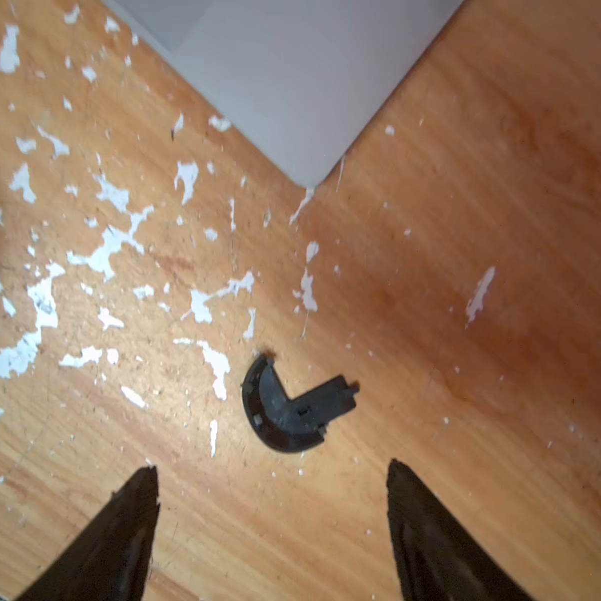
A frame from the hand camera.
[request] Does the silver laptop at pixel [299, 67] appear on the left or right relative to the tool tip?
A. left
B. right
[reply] B
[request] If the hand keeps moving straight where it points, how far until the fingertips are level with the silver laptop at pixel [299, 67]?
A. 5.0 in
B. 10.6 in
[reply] A
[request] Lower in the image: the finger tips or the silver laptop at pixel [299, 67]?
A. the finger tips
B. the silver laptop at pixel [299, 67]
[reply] A
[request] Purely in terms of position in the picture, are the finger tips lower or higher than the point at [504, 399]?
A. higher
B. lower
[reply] B
